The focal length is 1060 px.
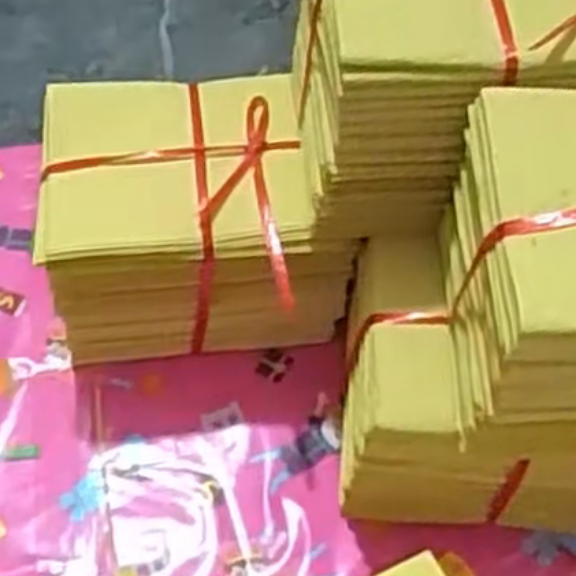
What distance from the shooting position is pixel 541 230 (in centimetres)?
39.9

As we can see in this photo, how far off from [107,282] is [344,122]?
0.166m

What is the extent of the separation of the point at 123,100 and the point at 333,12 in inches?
6.24

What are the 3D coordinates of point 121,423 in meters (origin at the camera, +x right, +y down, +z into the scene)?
(-0.098, 0.079, 0.630)

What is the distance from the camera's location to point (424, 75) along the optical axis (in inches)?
17.37

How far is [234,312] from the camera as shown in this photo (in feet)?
1.996

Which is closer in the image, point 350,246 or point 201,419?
point 350,246

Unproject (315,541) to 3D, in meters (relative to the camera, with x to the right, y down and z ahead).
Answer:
(0.015, 0.137, 0.592)

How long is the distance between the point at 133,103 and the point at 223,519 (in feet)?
0.780

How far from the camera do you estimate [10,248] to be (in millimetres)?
686

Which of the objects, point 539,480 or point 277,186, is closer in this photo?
point 539,480

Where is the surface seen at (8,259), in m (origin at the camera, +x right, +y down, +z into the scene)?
(-0.181, -0.019, 0.683)

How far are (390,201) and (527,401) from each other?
13.1cm

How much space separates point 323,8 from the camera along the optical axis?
1.591ft

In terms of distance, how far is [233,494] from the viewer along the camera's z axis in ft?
1.995

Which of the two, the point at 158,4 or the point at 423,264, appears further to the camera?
the point at 158,4

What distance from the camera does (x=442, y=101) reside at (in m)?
0.454

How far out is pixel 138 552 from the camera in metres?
0.592

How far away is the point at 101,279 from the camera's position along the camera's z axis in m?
0.552

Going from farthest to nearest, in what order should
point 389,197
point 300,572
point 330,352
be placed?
1. point 330,352
2. point 300,572
3. point 389,197

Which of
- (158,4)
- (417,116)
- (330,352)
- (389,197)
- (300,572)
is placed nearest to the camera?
(417,116)

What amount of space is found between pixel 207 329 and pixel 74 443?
4.00 inches

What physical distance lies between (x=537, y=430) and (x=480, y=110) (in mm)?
137
